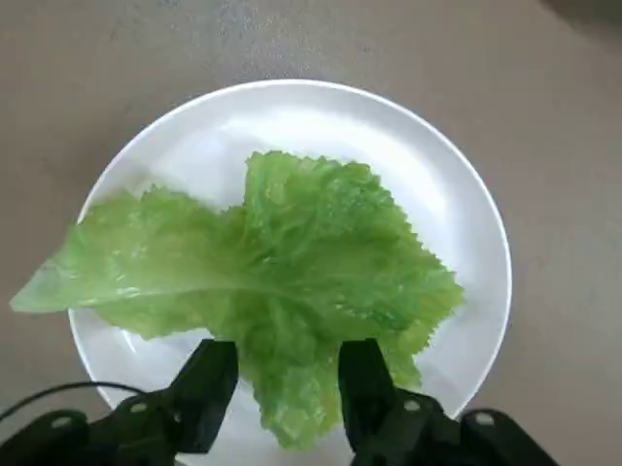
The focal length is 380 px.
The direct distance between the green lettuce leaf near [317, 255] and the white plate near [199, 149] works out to 6 cm.
